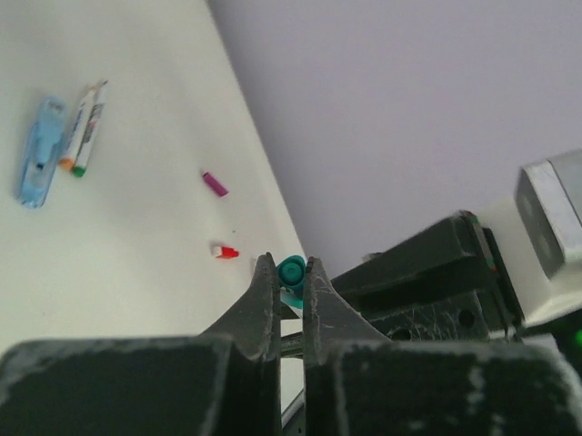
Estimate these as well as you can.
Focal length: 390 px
- Between the point at x=139, y=64 and the point at x=400, y=213, what's the distance in cm? Just the number.
= 45.9
- I'd like the distance from the camera to the point at x=558, y=21. Give it in cm. Just the number.
= 52.7
- Which is at a greater distance from the camera, the point at x=543, y=351 or the point at x=139, y=64?
= point at x=139, y=64
- how far away is the point at x=543, y=351 from the point at x=108, y=200
Give it in cm. Just the number.
= 42.9
